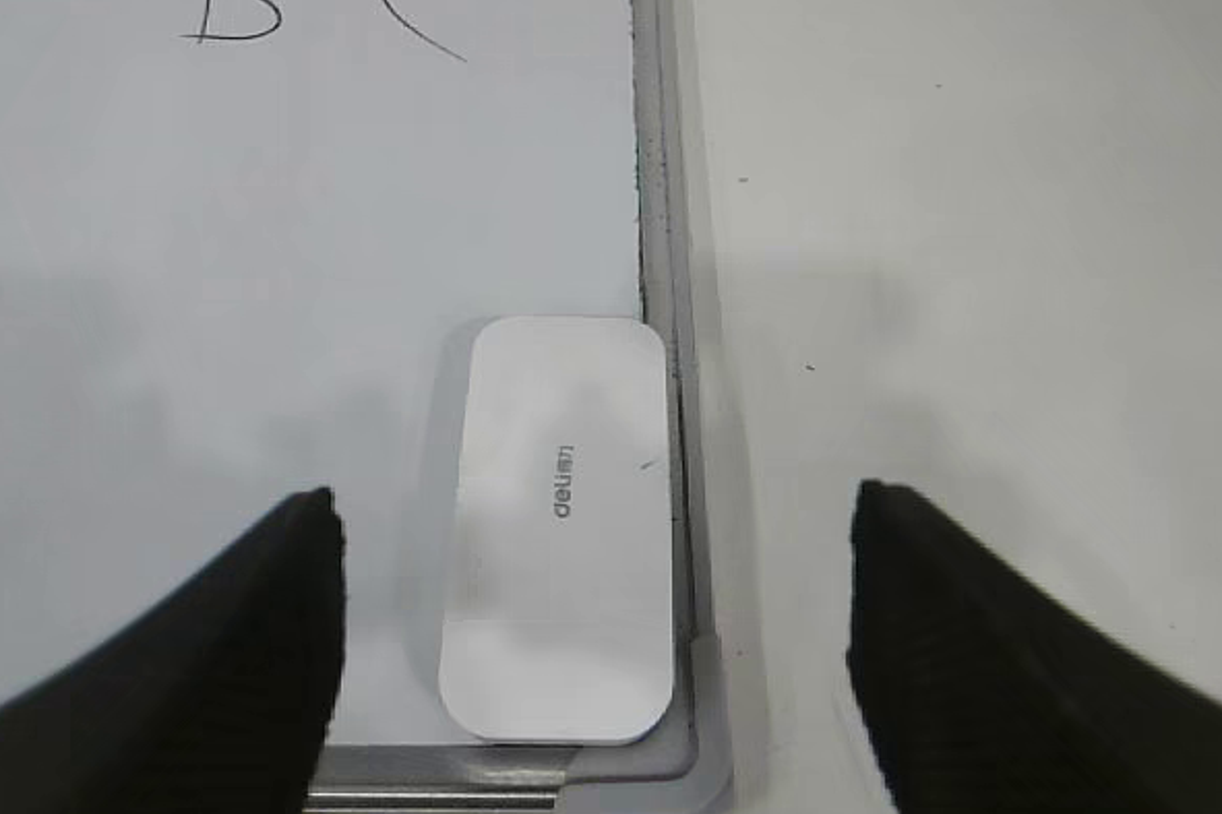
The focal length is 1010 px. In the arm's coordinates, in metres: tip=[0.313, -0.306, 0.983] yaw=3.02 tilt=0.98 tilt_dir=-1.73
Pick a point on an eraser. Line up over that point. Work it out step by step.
Eraser: pixel (559, 527)
Spot straight below the gripper: (558, 780)
Offset right in the image ≈ 0.000 m
Offset up in the image ≈ 0.061 m
Image right, in the arm's axes = (cos(yaw), sin(yaw)) = (cos(3.02), sin(3.02)) = (-0.993, 0.121)
Image up, in the arm's axes = (-sin(yaw), cos(yaw)) = (-0.121, -0.993)
Move = offset right × image right + offset up × image up = 0.000 × (-0.993, 0.121) + 0.061 × (-0.121, -0.993) = (-0.007, -0.061) m
Target = tip + move = (0.313, -0.306) + (-0.007, -0.061) = (0.306, -0.367) m
Length of the move = √((-0.007)² + (-0.061)²) = 0.061 m
Lined up before the move (within 0.02 m)? 0.061 ≥ 0.02, so no
